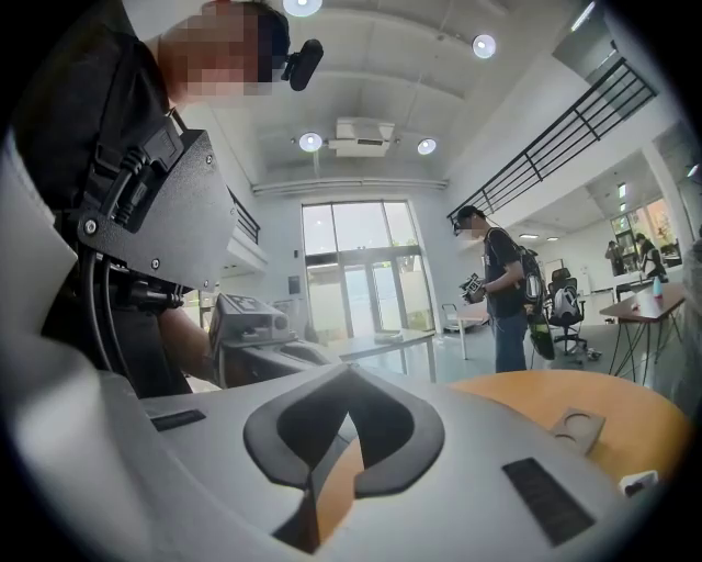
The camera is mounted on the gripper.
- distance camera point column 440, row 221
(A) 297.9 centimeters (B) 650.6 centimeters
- B
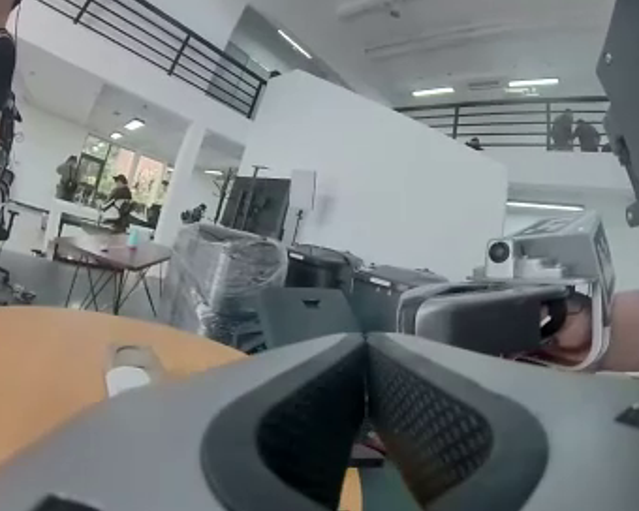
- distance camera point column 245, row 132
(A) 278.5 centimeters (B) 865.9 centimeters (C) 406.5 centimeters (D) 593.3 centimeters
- D
